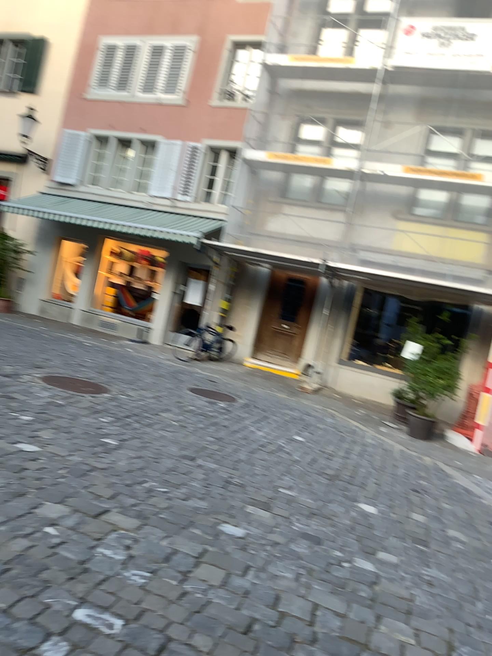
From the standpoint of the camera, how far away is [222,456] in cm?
477

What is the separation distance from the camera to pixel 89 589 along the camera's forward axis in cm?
223

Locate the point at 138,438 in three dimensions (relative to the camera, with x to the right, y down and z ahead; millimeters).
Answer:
(-911, 1001, 4637)

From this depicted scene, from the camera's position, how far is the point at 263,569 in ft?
9.16

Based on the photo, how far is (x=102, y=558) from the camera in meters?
2.49

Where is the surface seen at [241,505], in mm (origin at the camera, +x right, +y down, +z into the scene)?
(-29, 1238, 3658)

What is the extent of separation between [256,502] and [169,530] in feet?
3.17

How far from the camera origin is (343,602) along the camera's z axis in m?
2.66

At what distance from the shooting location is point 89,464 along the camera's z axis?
3.67 meters

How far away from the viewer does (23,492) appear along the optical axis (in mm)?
2971

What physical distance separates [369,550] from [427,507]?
161 cm

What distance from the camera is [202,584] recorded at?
2.48 m

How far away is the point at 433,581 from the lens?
3.18 meters

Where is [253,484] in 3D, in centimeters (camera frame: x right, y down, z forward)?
(7, 126, 419)
